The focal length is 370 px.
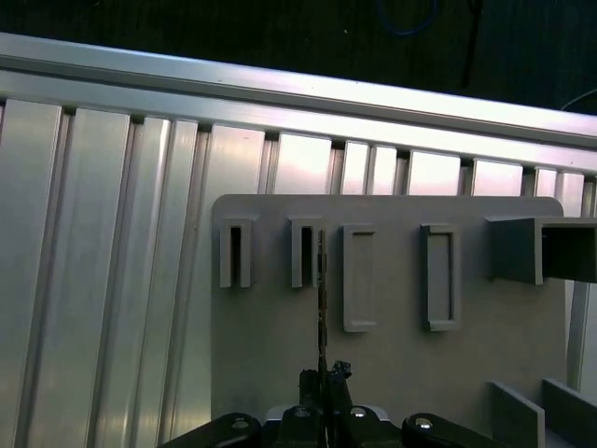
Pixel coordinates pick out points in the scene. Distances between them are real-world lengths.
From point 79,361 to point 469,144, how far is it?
10.29 inches

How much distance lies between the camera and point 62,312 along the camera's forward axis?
208 mm

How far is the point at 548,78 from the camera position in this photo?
1096 millimetres

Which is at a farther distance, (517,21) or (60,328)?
(517,21)

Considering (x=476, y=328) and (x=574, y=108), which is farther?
(x=574, y=108)

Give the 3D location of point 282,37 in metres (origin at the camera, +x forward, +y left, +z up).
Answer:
(1.040, 0.043, 0.541)

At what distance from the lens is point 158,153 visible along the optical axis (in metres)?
0.213

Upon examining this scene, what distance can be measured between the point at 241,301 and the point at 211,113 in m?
0.110

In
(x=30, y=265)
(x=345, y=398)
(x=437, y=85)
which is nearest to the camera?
(x=345, y=398)

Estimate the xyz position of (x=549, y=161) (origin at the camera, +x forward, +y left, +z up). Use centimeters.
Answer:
(22.5, -15.5, 4.2)

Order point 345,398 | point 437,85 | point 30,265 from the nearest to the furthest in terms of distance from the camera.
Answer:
1. point 345,398
2. point 30,265
3. point 437,85

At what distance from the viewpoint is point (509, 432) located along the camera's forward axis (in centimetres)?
19.5

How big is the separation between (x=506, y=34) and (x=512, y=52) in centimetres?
5.9

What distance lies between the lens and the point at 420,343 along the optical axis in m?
0.211

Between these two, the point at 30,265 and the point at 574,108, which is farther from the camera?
the point at 574,108

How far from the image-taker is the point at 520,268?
0.187m

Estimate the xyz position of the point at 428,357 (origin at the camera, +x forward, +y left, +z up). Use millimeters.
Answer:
(211, -75, -74)

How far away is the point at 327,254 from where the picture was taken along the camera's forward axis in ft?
0.686

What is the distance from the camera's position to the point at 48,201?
0.685 feet

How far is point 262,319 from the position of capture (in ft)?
0.680

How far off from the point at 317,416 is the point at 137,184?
0.538ft

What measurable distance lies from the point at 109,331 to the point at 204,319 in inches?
2.16

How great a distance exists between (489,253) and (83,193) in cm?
23.7
